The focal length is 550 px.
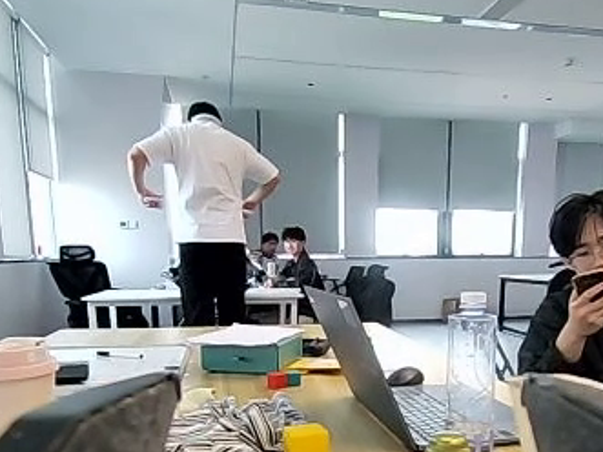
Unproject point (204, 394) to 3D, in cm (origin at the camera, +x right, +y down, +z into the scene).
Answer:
(-15.4, 26.7, 85.2)

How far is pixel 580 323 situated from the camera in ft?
3.733

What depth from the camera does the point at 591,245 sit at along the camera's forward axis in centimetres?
125.9

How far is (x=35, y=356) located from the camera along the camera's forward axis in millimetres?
540

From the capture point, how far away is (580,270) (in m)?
1.270

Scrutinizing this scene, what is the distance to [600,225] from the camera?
1.263 meters

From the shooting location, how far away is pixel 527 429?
88mm

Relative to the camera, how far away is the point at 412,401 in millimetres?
872

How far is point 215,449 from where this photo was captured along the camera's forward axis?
62.9cm

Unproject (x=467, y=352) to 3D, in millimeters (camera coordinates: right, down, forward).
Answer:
(200, 150, 636)

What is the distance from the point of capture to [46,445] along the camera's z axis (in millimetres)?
63

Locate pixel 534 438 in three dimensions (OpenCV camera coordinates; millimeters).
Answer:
(39, 35, 85)
